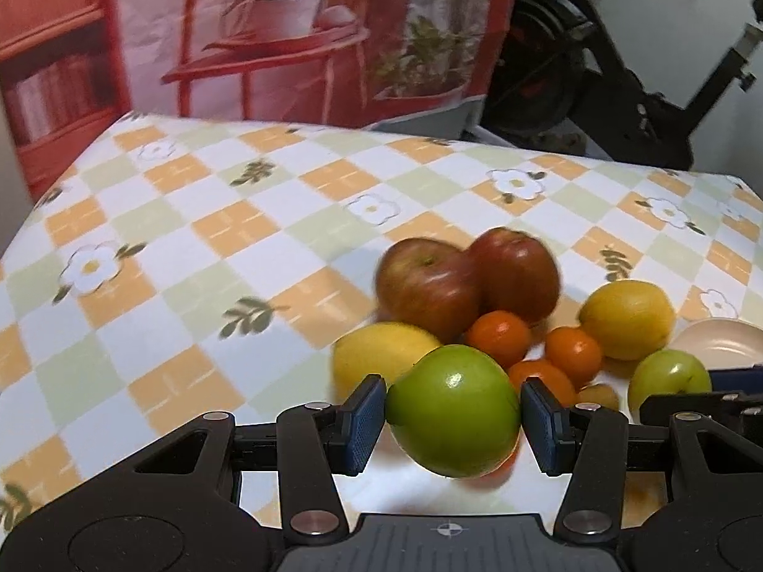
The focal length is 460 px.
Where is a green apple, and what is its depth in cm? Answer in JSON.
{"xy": [451, 413], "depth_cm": 13.5}
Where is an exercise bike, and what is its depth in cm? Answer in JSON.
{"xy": [544, 83], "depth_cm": 133.1}
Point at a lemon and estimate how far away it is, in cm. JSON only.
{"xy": [630, 317], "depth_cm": 28.2}
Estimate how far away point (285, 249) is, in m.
0.332
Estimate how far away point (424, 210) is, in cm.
39.7
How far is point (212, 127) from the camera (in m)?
0.445
